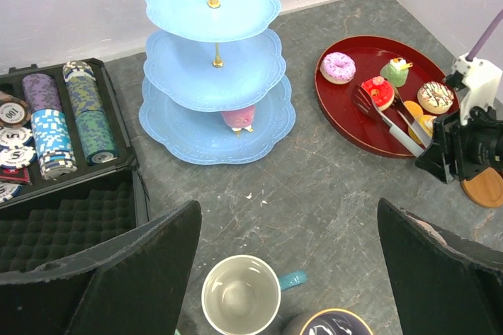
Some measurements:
Q1. depth from camera for the pink doughnut
In meters, please. Reply in plain English.
A1. Somewhere near 0.593 metres.

Q2. What does the pink doughnut measure across? In meters, please. Reply in plain English.
A2. About 0.066 metres across.

Q3. Estimate the real-world distance between the round red tray at (371, 50) and the pink doughnut at (338, 67). In meters, please. Reply in plain English.
A3. They're about 0.135 metres apart.

